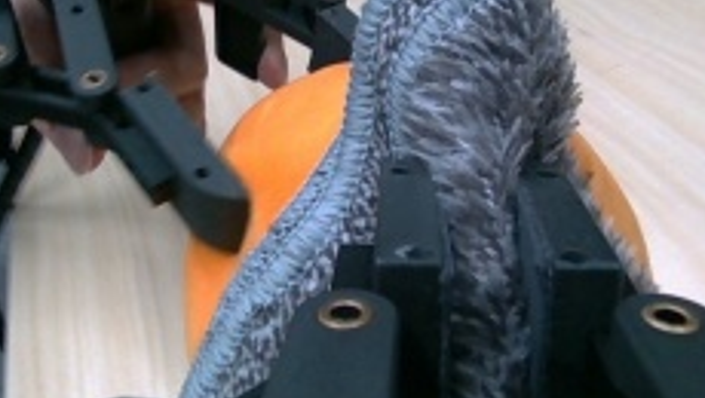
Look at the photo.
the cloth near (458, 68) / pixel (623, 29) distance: 14 in
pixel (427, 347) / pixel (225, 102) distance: 14 in
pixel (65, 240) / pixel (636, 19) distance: 14 in
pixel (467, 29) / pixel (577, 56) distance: 13 in
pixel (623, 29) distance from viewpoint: 16 in
